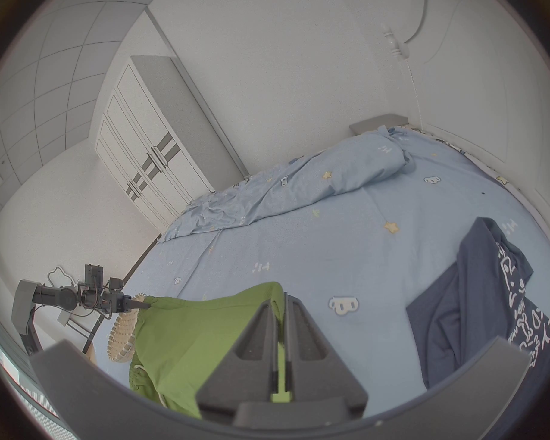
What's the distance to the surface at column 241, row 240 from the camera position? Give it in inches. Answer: 21.6 inches
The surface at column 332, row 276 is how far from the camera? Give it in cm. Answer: 29.0 centimeters
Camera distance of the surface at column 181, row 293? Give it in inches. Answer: 18.5 inches
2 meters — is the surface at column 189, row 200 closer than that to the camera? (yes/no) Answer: yes
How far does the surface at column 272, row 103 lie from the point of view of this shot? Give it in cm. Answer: 118.4 centimeters
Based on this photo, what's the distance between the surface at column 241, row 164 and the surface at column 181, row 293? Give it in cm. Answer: 145.8 centimeters
